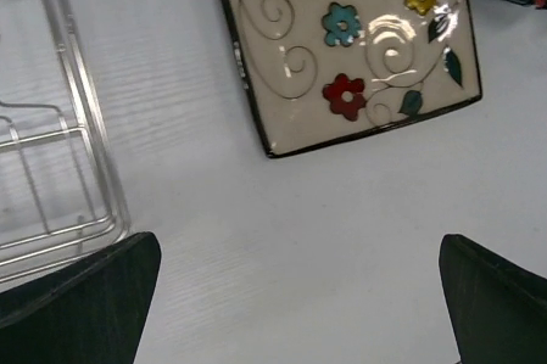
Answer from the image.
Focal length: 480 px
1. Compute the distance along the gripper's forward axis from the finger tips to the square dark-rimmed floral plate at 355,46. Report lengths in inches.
9.9 inches.
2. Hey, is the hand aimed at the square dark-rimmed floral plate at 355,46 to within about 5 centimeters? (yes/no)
No.
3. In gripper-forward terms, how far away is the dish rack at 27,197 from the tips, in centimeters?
11.7 centimeters.
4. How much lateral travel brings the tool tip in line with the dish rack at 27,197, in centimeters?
19.3 centimeters left.
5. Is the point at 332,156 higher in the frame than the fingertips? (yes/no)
Yes.
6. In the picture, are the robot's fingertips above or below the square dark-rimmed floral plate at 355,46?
Below.
